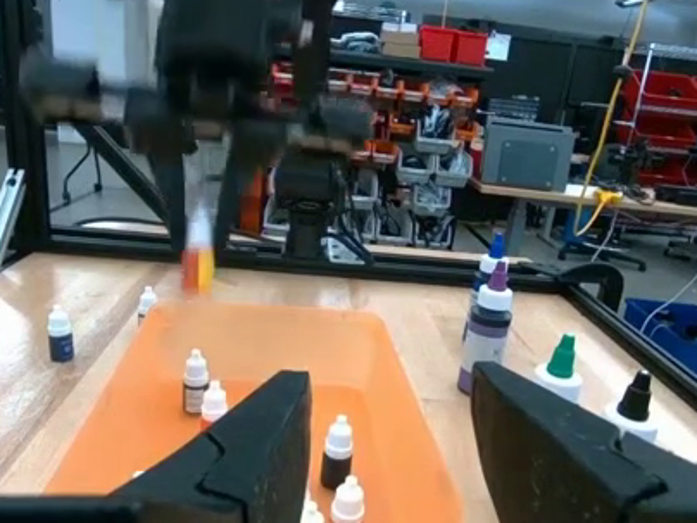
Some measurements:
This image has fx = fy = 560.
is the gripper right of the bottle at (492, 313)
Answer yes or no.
No.
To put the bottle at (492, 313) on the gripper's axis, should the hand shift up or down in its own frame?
Down.
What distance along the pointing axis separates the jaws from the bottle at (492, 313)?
33.6 cm.
